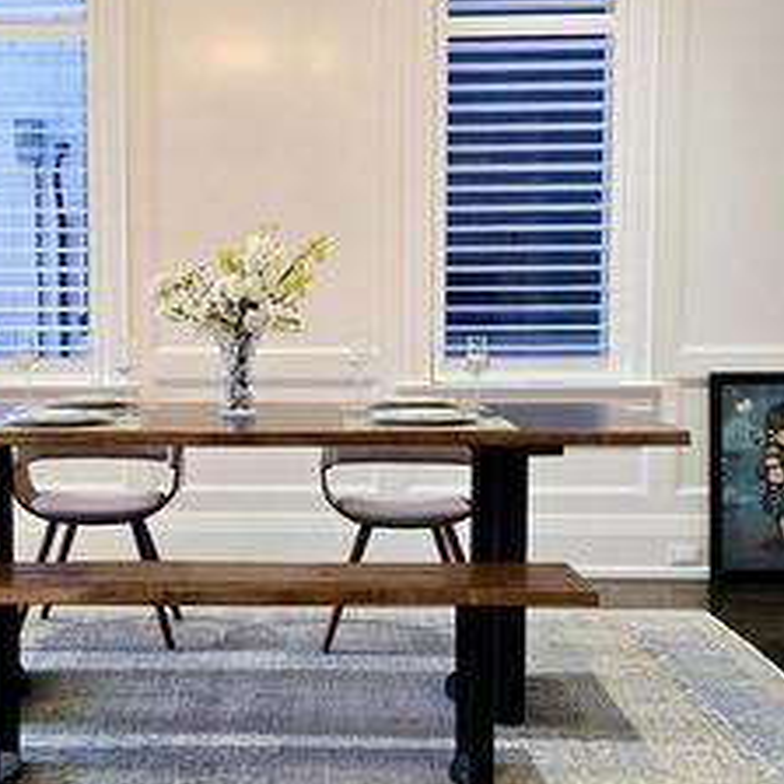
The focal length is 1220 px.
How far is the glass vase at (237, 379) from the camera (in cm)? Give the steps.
Edges: (239, 330), (239, 418)
True size ≈ 23.6 cm
Apparent size = 418 - 330 = 88 px
Distance from the camera = focal length * true size / apparent size = 1220 * 23.6 / 88 = 327.2 cm
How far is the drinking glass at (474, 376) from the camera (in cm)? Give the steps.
Edges: (475, 336), (475, 414)
True size ≈ 21.4 cm
Apparent size = 414 - 336 = 78 px
Distance from the camera = focal length * true size / apparent size = 1220 * 21.4 / 78 = 334.7 cm
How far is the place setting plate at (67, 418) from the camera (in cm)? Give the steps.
Edges: (5, 417), (117, 417)
True size ≈ 28.5 cm
Apparent size = 117 - 5 = 112 px
Distance from the camera = focal length * true size / apparent size = 1220 * 28.5 / 112 = 310.4 cm
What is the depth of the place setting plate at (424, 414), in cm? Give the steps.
Edges: (369, 414), (479, 414)
True size ≈ 28.6 cm
Apparent size = 479 - 369 = 110 px
Distance from the camera = focal length * true size / apparent size = 1220 * 28.6 / 110 = 317.2 cm
